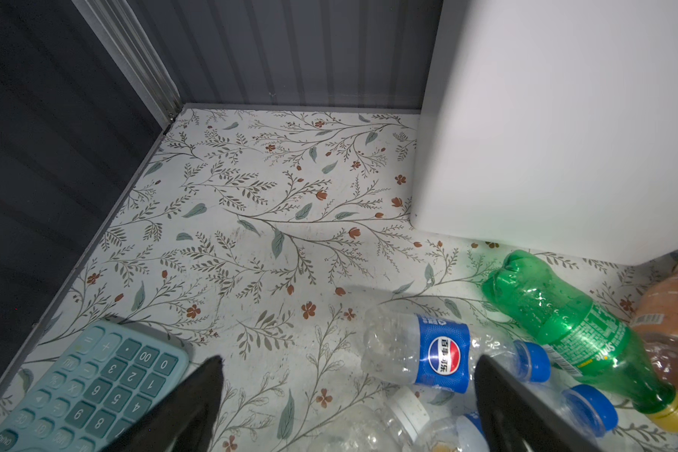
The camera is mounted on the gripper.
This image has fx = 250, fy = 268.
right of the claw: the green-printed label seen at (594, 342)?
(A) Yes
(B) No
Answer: (A)
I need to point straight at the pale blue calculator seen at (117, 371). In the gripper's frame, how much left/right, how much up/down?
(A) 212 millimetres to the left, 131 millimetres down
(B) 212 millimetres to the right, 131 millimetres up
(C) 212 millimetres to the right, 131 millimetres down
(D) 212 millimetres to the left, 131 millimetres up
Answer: (A)
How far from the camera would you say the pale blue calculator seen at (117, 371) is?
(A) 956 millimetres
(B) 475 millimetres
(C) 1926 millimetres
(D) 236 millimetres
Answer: (D)
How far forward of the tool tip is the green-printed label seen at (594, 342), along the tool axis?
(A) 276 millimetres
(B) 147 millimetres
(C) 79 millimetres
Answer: (C)
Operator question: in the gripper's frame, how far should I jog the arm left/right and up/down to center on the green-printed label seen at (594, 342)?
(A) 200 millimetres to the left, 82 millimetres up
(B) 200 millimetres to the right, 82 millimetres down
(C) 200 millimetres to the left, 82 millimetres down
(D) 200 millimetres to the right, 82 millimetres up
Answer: (B)
